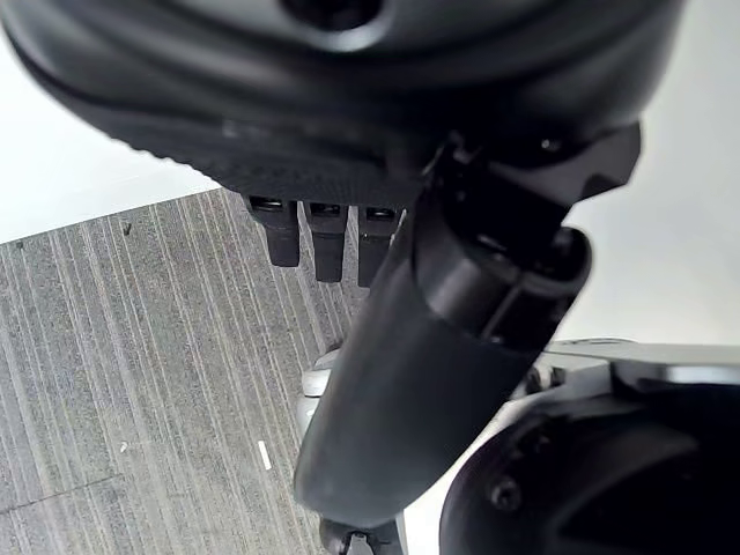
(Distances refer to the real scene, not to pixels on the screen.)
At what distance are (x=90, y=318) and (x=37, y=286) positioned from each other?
9.9 cm

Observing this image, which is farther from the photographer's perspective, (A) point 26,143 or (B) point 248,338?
(B) point 248,338

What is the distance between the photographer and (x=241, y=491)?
585 mm

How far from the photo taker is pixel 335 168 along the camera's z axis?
6.7 centimetres

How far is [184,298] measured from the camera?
1.933 ft

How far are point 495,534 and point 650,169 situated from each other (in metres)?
0.260

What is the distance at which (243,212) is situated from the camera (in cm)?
61.1

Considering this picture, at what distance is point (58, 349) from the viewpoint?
22.08 inches

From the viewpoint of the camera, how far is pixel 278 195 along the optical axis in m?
0.093

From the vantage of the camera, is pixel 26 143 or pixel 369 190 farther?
pixel 26 143

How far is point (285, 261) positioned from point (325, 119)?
11.8cm

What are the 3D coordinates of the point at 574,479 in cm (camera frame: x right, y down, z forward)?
(3.8, 3.8, 7.1)

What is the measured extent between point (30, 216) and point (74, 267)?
0.304ft

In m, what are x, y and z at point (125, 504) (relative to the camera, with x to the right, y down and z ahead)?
(-0.417, 0.344, 0.559)

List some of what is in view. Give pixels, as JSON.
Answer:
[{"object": "grey floor", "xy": [116, 347]}]

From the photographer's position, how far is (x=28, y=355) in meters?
0.555

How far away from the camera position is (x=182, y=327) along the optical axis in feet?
1.921

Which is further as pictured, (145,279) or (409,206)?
(145,279)
